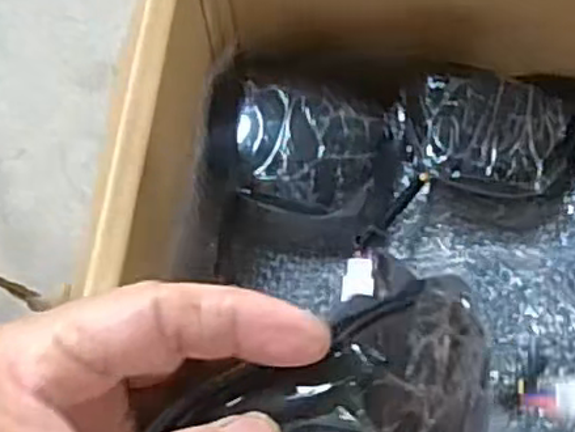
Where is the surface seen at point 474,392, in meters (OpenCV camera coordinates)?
(0.063, 0.059, 0.272)

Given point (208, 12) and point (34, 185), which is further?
point (34, 185)

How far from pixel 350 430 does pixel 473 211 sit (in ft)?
1.275

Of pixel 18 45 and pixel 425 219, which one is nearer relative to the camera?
pixel 425 219

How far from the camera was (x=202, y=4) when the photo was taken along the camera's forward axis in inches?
21.49

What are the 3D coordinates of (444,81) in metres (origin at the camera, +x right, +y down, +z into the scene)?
(0.112, -0.095, 0.581)

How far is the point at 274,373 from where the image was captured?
22.5 cm

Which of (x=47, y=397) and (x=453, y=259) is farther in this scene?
(x=453, y=259)

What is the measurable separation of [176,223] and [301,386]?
31.2 centimetres

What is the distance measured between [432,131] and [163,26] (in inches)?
7.76

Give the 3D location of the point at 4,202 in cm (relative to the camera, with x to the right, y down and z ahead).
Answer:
(-31.4, -1.5, 92.0)

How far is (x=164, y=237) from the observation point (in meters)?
0.500

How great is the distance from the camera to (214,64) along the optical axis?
0.598m

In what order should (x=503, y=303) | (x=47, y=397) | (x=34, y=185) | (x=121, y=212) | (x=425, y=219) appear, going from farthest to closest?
(x=34, y=185)
(x=425, y=219)
(x=503, y=303)
(x=121, y=212)
(x=47, y=397)

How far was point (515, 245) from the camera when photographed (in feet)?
1.892

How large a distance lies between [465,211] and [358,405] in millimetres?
388

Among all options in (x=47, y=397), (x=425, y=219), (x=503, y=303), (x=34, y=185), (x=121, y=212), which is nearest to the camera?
(x=47, y=397)

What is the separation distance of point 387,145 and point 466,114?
2.43 inches

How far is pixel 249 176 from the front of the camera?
0.573 metres

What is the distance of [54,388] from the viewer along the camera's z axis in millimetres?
198

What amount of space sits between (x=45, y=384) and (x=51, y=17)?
2.854 feet

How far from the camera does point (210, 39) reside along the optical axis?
58.4cm

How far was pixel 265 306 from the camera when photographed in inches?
8.27
